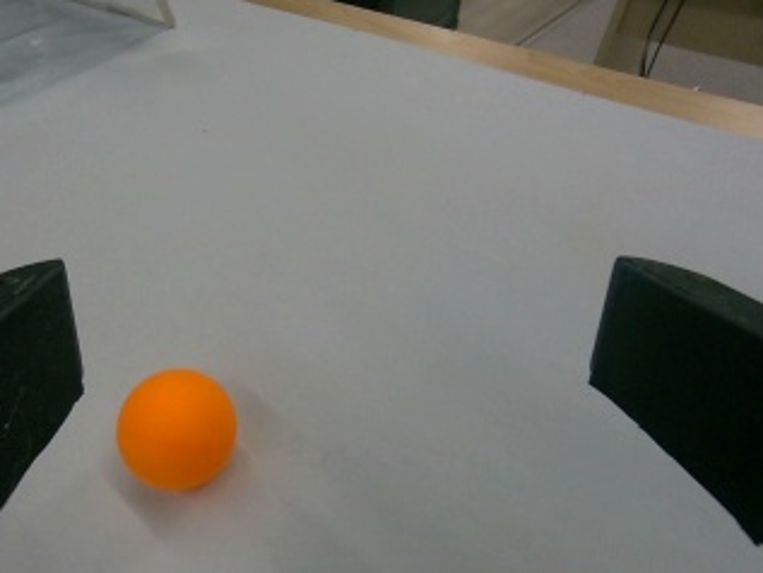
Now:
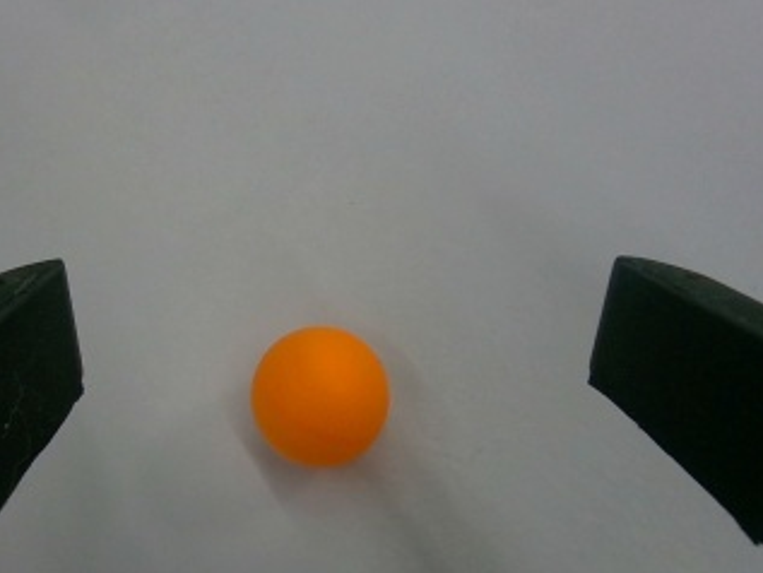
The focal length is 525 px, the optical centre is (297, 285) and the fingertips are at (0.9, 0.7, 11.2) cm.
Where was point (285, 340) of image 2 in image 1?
[143, 383]
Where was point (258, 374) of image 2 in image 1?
[121, 414]
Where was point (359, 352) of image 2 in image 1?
[207, 384]
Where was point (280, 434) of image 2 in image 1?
[144, 461]
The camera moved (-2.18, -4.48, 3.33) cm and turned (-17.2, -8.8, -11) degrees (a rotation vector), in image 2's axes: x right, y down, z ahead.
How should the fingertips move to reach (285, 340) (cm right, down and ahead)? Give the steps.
In image 1: (143, 383)
Lens distortion: small
Corrected for the turn = (143, 383) rotated by (17.2, 8.8, 11) degrees = (228, 202)
Shift in y = 202 − 340 = -138 px
Pixels from centre = 202 − 285 = -83 px
Depth = (focal length × move down − pixels from centre × move ahead) ÷ shift = (525 × (-4.48) − (-83) × 3.33) ÷ (-138) = (-2352 − (-276.39)) ÷ (-138) = -2075.61 ÷ (-138) = 15.0 cm
Right of the camera = (x − centre x) × depth ÷ focal length = (285 − 297) × 15.0 ÷ 525 = -0.3 cm
Down from the camera = (y − centre y) × depth ÷ focal length = (340 − 285) × 15.0 ÷ 525 = 1.6 cm
From the fingertips = (right, down, depth) − fingertips = (-0.3, 1.6, 15.0) − (0.9, 0.7, 11.2) = (-1.2, 0.9, 3.8) cm
If I closed now, would that point be between the fingertips? no
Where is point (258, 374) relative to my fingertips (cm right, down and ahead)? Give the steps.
In image 1: (121, 414)
Lens distortion: small
Corrected for the turn = (121, 414) rotated by (17.2, 8.8, 11) degrees = (204, 226)
Shift in y = 226 − 374 = -148 px
Pixels from centre = 226 − 285 = -59 px
Depth = (focal length × move down − pixels from centre × move ahead) ÷ shift = (525 × (-4.48) − (-59) × 3.33) ÷ (-148) = (-2352 − (-196.47)) ÷ (-148) = -2155.53 ÷ (-148) = 14.6 cm
Right of the camera = (x − centre x) × depth ÷ focal length = (258 − 297) × 14.6 ÷ 525 = -1.1 cm
Down from the camera = (y − centre y) × depth ÷ focal length = (374 − 285) × 14.6 ÷ 525 = 2.5 cm
From the fingertips = (right, down, depth) − fingertips = (-1.1, 2.5, 14.6) − (0.9, 0.7, 11.2) = (-2.0, 1.8, 3.4) cm
If I closed now, would that point be between the fingertips? no
